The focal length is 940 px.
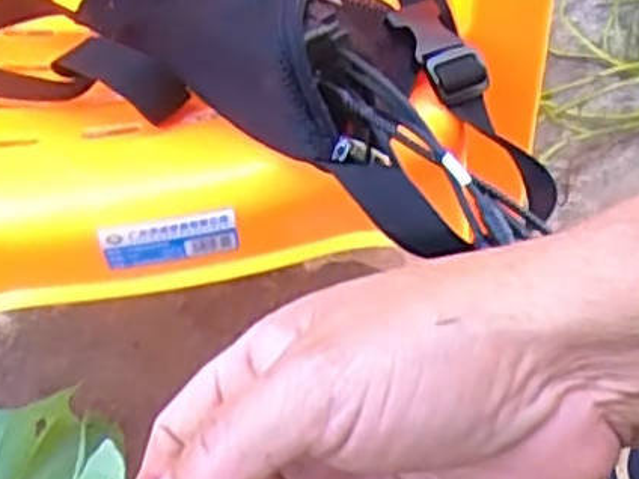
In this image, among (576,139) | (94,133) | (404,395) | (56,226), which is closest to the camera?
(404,395)

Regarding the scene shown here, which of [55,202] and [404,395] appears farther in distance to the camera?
[55,202]

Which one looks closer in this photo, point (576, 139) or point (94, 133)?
point (94, 133)

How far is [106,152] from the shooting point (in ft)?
1.972

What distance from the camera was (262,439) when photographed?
0.680ft

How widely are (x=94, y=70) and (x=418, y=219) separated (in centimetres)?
22.5

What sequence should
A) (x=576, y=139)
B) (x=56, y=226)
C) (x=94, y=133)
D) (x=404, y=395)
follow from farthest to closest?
(x=576, y=139) → (x=94, y=133) → (x=56, y=226) → (x=404, y=395)

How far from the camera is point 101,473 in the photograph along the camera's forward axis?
1.795ft

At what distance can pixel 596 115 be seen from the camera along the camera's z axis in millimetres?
1036

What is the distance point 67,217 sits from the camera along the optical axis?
21.19 inches

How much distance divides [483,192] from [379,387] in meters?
0.295

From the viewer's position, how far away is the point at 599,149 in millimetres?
985

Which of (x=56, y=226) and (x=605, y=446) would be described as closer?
(x=605, y=446)

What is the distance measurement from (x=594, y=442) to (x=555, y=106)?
804 millimetres

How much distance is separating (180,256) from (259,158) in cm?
7.6

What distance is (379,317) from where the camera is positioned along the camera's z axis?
0.209m

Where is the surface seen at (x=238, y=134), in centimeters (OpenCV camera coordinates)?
(-4.9, -6.4, 57.0)

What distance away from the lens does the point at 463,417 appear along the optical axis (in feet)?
0.658

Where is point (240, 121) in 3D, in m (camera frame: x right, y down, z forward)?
(-0.047, -0.071, 0.561)

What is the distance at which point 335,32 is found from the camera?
0.512 metres

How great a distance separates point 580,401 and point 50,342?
738mm

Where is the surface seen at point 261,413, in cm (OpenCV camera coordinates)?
(-1.3, 3.8, 20.8)

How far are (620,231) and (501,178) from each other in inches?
14.25
